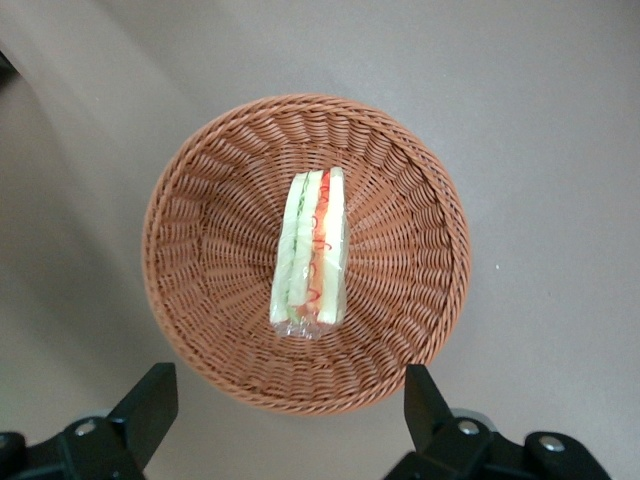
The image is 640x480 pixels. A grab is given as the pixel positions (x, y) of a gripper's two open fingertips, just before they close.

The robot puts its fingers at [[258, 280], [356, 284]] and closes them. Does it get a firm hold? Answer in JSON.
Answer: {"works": true}

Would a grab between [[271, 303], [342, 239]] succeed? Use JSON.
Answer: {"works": false, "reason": "slips"}

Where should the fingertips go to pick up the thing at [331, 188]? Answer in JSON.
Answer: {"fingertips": [[256, 272], [359, 267]]}

